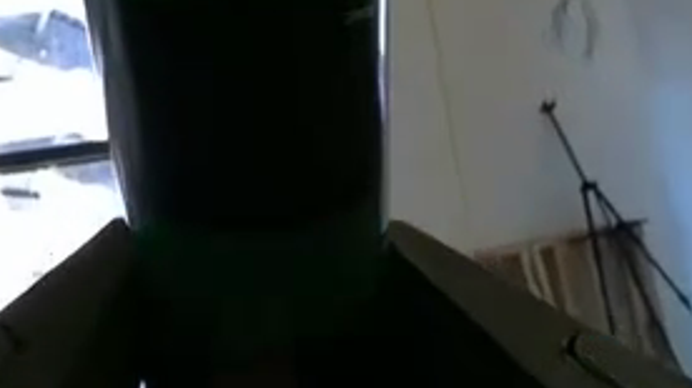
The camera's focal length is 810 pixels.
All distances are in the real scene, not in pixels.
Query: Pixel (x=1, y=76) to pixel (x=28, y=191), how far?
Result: ~0.47 meters
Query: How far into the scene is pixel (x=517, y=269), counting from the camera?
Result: ~3.52 meters
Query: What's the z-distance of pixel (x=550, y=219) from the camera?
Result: ~3.61 meters
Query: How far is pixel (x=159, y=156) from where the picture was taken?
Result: ~0.08 meters
